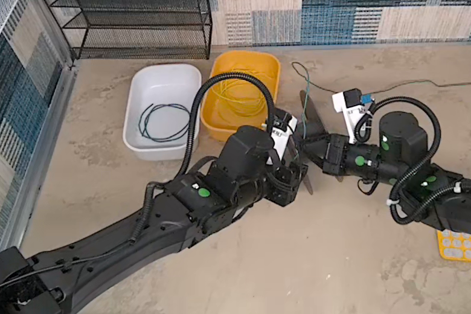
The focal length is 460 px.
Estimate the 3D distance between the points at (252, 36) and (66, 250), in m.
0.86
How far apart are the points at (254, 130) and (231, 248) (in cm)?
34.6
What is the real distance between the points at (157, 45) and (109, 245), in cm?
83.0
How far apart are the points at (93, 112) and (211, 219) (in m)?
0.66
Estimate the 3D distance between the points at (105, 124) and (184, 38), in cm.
31.9
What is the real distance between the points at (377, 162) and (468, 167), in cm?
38.9
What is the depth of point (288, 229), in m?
0.92
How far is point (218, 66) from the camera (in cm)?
113.0
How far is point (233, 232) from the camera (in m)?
0.91
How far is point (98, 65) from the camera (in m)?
1.22
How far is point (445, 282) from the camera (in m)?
0.85
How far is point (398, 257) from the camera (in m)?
0.88
